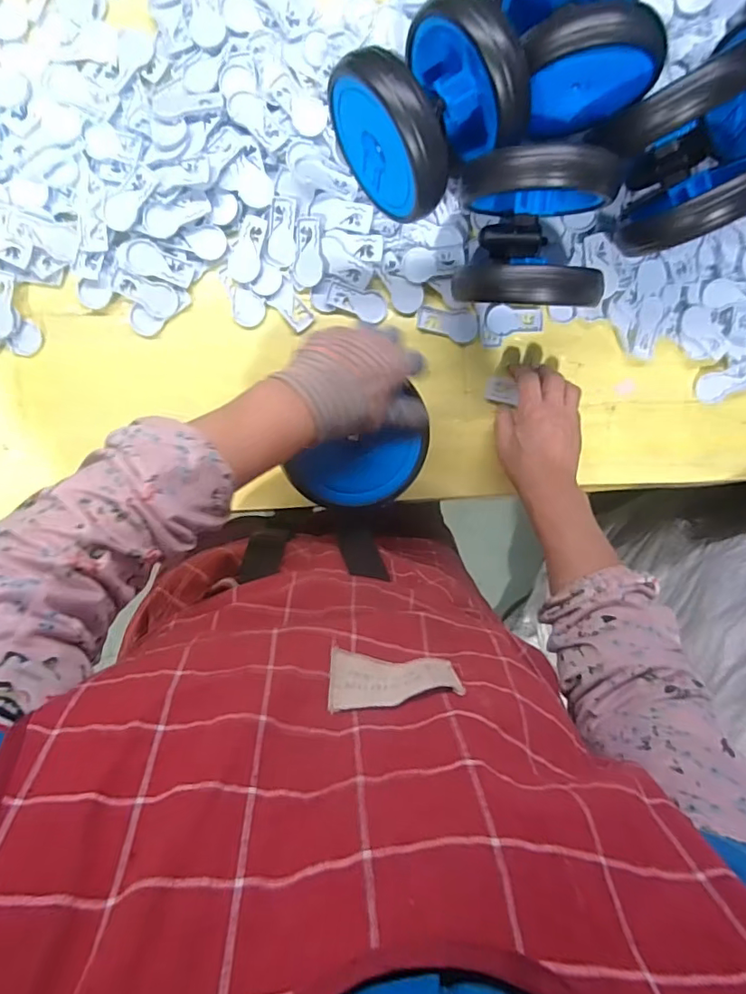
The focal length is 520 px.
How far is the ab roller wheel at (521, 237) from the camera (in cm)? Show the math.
Edges: (460, 180), (623, 180)
Physical size: about 15.2 cm
Size in pixels = 623 - 460 = 163 px
Distance from the camera = focal length * physical size / size in pixels = 520 * 15.2 / 163 = 48.5 cm
